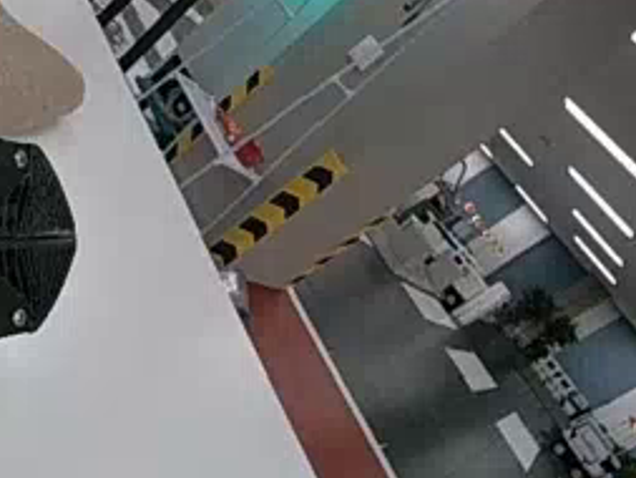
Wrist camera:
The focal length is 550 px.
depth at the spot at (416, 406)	4.27 meters
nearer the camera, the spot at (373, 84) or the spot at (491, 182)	The spot at (373, 84)
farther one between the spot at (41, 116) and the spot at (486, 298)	The spot at (486, 298)
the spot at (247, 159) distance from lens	2.30 meters
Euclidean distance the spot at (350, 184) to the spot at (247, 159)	0.52 meters
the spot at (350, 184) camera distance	2.55 meters
